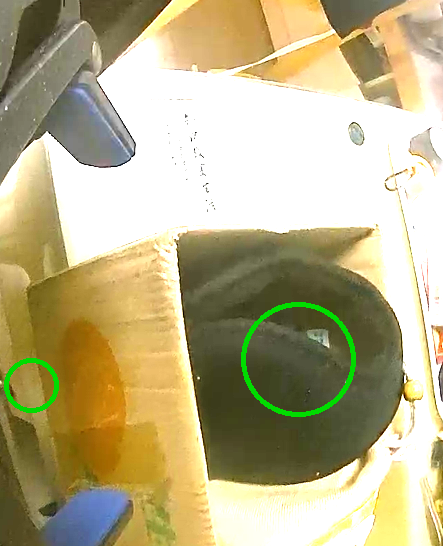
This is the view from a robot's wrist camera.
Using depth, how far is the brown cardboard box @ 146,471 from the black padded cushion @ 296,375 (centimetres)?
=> 8.1
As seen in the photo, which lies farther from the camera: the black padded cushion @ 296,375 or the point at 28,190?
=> point at 28,190
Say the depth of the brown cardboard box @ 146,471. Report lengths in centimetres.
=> 21.5
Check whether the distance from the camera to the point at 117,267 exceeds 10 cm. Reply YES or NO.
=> YES.
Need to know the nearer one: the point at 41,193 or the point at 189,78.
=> point at 41,193
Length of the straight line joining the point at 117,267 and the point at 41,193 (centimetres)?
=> 18.0
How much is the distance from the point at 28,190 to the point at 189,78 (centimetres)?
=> 18.0
